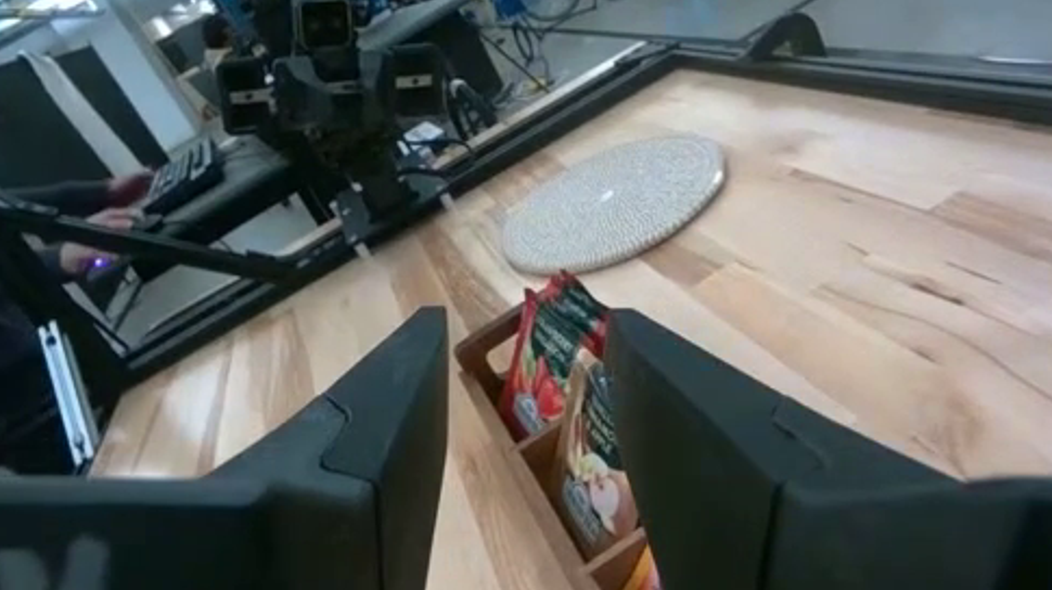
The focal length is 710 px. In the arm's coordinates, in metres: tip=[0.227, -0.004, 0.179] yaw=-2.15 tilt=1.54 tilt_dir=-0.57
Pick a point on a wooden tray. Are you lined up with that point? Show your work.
Wooden tray: at (480, 378)
Where the gripper would land if it went straight down: below the image
Offset right in the image ≈ -0.072 m
Offset up in the image ≈ 0.225 m
Image right, in the arm's axes = (cos(yaw), sin(yaw)) = (cos(-2.15), sin(-2.15)) = (-0.547, -0.837)
Image up, in the arm's axes = (-sin(yaw), cos(yaw)) = (0.837, -0.547)
Move = offset right × image right + offset up × image up = -0.072 × (-0.547, -0.837) + 0.225 × (0.837, -0.547) = (0.228, -0.063) m
Goal = tip + move = (0.227, -0.004) + (0.228, -0.063) = (0.455, -0.067) m
Length of the move = √(0.228² + (-0.063)²) = 0.237 m
Lined up (within 0.02 m)? 0.237 ≥ 0.02, so no
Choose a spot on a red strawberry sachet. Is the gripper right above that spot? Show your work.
Red strawberry sachet: at (560, 315)
Where the gripper would land if it went straight down: below the image
Offset right in the image ≈ -0.017 m
Offset up in the image ≈ 0.218 m
Image right, in the arm's axes = (cos(yaw), sin(yaw)) = (cos(-2.15), sin(-2.15)) = (-0.547, -0.837)
Image up, in the arm's axes = (-sin(yaw), cos(yaw)) = (0.837, -0.547)
Move = offset right × image right + offset up × image up = -0.017 × (-0.547, -0.837) + 0.218 × (0.837, -0.547) = (0.192, -0.105) m
Goal = tip + move = (0.227, -0.004) + (0.192, -0.105) = (0.419, -0.109) m
Length of the move = √(0.192² + (-0.105)²) = 0.219 m
Lined up (within 0.02 m)? 0.219 ≥ 0.02, so no
